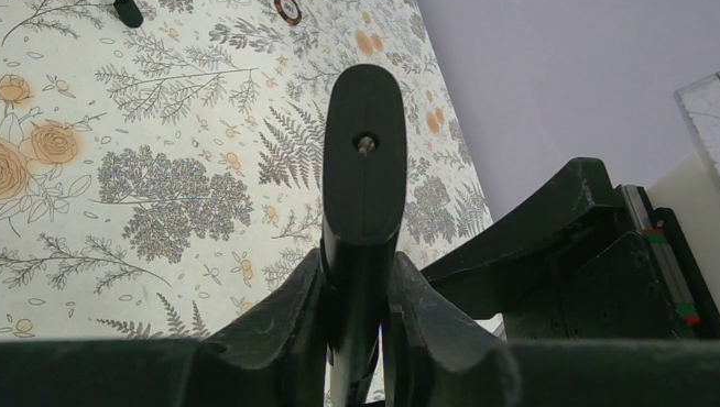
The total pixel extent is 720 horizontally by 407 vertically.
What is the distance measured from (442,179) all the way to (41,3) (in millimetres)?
553

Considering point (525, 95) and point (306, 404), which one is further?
point (525, 95)

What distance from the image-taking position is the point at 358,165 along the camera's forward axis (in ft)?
0.271

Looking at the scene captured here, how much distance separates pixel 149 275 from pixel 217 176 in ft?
0.344

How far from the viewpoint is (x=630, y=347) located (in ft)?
0.109

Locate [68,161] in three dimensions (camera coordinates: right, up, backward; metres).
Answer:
(-0.190, 0.028, -0.311)

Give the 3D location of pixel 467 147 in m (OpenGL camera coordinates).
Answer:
(0.203, 0.105, -0.886)

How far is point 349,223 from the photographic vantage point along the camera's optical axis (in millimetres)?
81

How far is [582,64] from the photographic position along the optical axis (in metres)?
0.757

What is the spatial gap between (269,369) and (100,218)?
0.300 m

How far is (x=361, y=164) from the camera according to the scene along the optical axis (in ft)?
0.271

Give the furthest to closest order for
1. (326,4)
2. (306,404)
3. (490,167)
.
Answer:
(490,167), (326,4), (306,404)

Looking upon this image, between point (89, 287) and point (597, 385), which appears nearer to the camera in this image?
point (597, 385)

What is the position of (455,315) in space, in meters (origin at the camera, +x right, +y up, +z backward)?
(0.018, -0.022, -0.091)

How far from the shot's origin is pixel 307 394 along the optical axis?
3.95 inches

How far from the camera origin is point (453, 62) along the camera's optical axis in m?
0.878

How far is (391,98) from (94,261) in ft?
0.942

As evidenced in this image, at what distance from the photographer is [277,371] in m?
0.071

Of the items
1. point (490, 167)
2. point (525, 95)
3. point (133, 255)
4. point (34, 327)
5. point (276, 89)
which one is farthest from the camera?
point (490, 167)

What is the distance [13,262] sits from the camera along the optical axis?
27.2cm

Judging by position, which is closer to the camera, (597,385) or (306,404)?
(597,385)

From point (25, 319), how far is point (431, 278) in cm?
23.4

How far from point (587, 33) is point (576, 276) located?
28.00 inches
